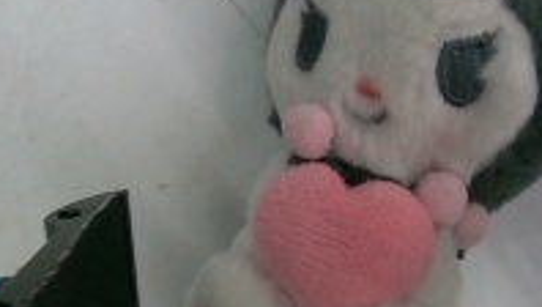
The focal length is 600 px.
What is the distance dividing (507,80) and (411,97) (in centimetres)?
1.5

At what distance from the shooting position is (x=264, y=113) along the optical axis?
0.148 meters

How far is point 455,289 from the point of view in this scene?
0.327 ft

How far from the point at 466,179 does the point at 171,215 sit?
0.072 m

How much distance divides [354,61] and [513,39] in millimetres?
25

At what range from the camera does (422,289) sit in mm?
94

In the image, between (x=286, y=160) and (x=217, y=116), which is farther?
(x=217, y=116)

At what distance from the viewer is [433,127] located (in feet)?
0.317

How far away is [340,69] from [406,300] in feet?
0.131

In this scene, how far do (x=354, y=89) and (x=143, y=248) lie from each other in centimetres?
6.9

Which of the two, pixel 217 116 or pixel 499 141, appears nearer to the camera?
pixel 499 141

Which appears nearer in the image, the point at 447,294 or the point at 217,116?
the point at 447,294

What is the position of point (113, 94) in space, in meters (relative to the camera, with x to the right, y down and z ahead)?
(-0.038, -0.014, 0.148)

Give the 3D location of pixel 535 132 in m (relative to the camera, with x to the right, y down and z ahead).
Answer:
(0.045, -0.003, 0.100)

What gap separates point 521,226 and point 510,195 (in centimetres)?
4.3

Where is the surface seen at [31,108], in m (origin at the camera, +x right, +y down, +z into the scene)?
(-0.058, -0.011, 0.147)

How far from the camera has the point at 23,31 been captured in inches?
5.93

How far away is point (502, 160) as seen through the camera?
0.101 m

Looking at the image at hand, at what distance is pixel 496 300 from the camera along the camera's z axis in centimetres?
14.1

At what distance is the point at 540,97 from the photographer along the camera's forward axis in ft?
0.319

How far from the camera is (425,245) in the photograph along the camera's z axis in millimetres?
94
